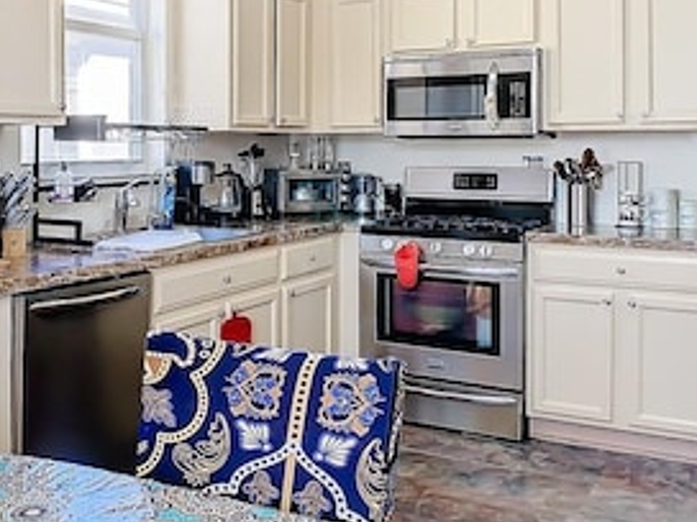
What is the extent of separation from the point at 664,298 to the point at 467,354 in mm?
849

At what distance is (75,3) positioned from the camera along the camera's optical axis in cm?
360

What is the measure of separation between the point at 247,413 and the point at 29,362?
1.24m

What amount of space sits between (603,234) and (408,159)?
1165 millimetres

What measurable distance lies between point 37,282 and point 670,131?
3.05 metres

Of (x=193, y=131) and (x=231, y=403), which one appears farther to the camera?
(x=193, y=131)

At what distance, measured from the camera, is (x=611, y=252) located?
13.2ft

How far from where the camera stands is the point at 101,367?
2.83 m

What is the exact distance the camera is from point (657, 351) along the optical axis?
13.1 feet

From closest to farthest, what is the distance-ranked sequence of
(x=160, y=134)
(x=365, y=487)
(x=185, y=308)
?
(x=365, y=487) < (x=185, y=308) < (x=160, y=134)

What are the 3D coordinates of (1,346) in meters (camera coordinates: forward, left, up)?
(2.51, 0.98, -0.24)

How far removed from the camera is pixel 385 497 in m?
1.50

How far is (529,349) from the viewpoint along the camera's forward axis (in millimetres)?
4191

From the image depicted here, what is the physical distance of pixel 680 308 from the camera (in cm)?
393

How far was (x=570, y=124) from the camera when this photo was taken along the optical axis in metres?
4.35

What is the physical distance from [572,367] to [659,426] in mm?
392

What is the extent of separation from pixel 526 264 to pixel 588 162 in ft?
2.24

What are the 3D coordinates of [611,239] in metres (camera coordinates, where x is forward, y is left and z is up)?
(4.03, -1.07, 0.11)

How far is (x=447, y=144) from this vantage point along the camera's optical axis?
4839mm

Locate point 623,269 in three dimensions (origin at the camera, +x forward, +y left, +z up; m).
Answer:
(4.01, -1.11, -0.02)

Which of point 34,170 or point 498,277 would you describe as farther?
point 498,277

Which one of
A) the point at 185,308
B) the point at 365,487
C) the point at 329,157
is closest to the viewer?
the point at 365,487

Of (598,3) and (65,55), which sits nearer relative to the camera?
(65,55)
